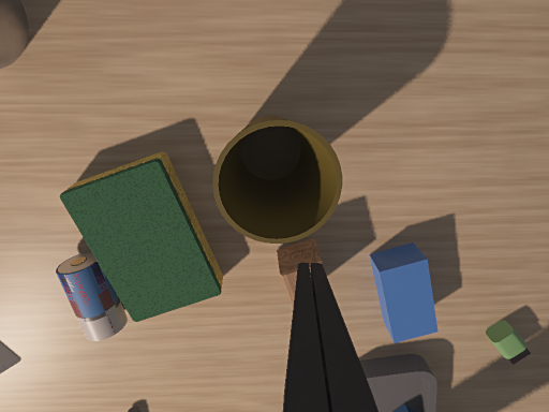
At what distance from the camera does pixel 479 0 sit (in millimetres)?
260

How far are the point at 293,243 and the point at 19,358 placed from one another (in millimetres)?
259

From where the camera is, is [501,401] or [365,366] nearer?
[365,366]

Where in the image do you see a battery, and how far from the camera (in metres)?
(91, 297), 0.290 metres

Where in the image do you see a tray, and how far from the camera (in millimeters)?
(403,390), 381 millimeters

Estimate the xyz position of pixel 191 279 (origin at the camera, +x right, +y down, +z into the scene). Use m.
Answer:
(-0.062, 0.055, 0.297)

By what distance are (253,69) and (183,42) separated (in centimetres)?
4.8

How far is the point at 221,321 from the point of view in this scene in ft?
1.124

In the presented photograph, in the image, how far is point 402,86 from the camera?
278 mm

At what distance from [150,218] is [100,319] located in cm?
9.1

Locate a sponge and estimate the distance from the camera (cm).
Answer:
[145, 236], 28.2 cm

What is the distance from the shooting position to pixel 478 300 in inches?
13.80

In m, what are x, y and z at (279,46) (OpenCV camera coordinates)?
(0.003, -0.106, 0.263)

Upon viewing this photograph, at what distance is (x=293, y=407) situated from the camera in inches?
2.87

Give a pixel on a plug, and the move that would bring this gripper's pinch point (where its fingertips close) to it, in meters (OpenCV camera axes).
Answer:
(507, 341), offset (0.192, 0.099, 0.218)

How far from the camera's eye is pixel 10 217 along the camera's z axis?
0.297m

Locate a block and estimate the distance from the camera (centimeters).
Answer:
[292, 260], 29.6 centimeters

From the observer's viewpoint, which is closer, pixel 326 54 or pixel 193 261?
pixel 326 54

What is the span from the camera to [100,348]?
1.134ft

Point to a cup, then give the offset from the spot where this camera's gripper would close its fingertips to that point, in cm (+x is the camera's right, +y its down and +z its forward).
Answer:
[277, 180], offset (-0.9, -3.8, 16.4)

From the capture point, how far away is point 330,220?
313 millimetres

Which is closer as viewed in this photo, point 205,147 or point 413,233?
point 205,147

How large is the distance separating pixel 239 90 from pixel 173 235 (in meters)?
0.112
